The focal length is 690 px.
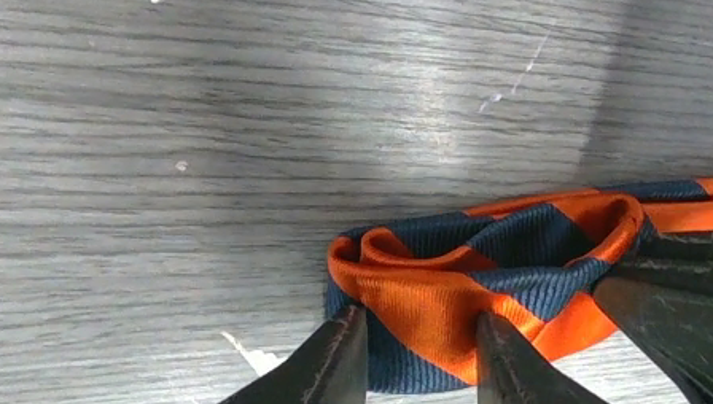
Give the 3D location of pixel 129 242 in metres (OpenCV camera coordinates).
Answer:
(-0.043, 0.008, 0.136)

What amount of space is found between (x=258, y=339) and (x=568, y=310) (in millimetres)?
69

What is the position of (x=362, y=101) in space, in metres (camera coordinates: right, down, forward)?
(0.001, -0.019, 0.135)

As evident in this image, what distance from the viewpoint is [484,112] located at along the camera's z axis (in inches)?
5.67

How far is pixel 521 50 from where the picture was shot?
0.140 m

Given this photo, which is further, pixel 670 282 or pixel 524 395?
pixel 670 282

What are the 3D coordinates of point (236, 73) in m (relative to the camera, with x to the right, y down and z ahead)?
(-0.021, -0.023, 0.126)

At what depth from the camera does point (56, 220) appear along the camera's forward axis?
130mm

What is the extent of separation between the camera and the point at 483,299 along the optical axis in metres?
0.139

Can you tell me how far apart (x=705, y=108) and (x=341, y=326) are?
0.341 ft

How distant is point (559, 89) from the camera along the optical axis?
5.78 inches

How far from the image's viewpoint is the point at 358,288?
0.139 meters

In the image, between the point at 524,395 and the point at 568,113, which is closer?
the point at 524,395

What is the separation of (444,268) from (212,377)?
5.8 cm

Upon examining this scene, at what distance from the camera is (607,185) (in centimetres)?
16.3

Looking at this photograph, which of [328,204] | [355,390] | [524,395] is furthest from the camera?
[328,204]

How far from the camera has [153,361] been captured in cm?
15.0

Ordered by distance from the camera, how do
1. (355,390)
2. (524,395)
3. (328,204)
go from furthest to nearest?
(328,204) → (355,390) → (524,395)

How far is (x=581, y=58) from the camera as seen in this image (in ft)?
0.474

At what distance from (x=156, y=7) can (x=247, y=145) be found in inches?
1.14

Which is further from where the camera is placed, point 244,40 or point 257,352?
point 257,352

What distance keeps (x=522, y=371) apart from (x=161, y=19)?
0.268 ft

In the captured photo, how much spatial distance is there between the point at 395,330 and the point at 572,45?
0.070 meters
